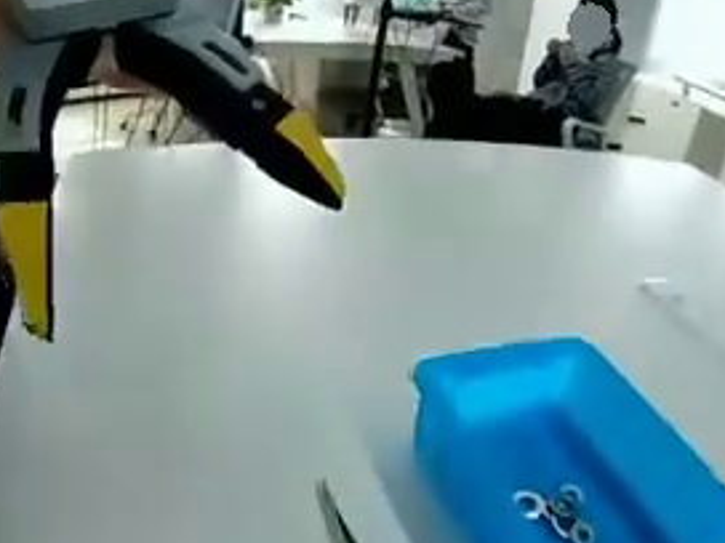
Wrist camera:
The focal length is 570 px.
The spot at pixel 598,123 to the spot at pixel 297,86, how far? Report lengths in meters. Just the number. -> 1.604
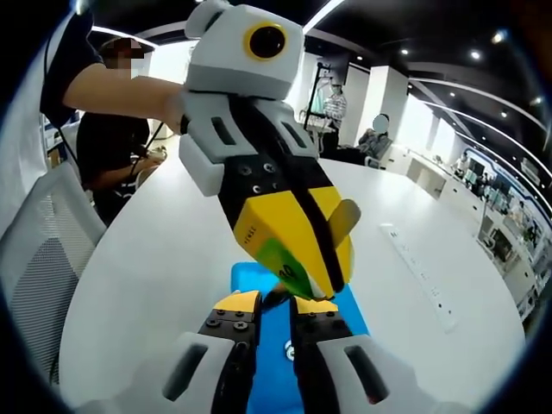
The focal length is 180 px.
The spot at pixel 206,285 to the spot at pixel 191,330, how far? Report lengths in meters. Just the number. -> 0.065
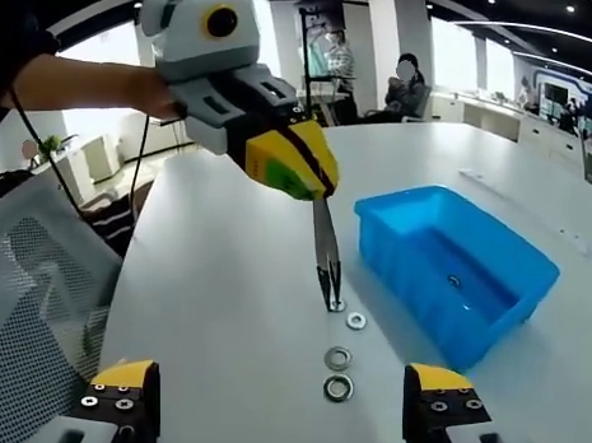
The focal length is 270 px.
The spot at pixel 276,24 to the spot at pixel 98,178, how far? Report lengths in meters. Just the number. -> 3.522
